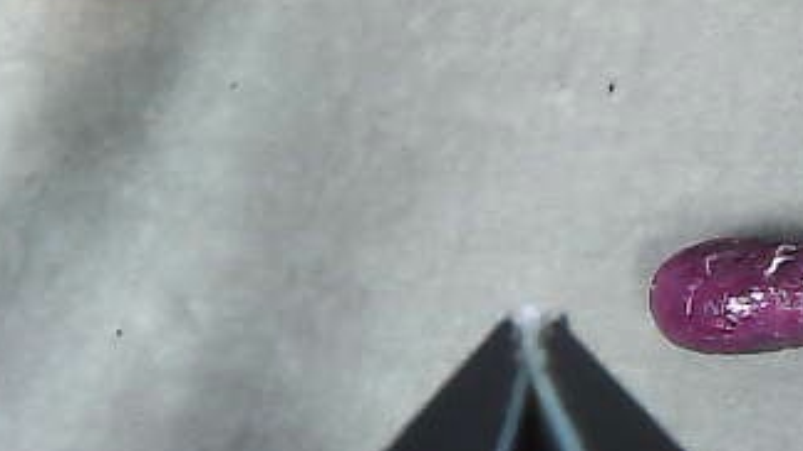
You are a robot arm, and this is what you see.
How far must the arm move sideways so the gripper is aligned with the dark purple eggplant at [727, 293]?
A: 6.6cm to the left
B: 6.6cm to the right
Answer:
B
How far is the dark purple eggplant in front of your fingers, counting only the direction they point?
A: 34.6cm
B: 23.0cm
Answer:
B
